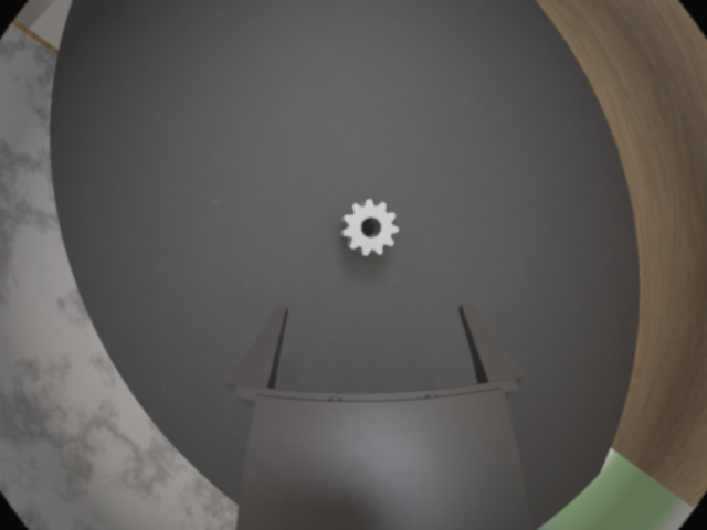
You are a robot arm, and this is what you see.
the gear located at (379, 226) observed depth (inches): 6.2
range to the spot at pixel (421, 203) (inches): 6.9
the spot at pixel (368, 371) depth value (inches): 7.3
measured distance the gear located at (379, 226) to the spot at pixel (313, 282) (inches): 2.2
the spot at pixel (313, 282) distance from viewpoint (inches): 6.8
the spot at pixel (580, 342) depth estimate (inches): 8.8
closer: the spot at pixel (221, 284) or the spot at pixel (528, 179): spot at pixel (221, 284)
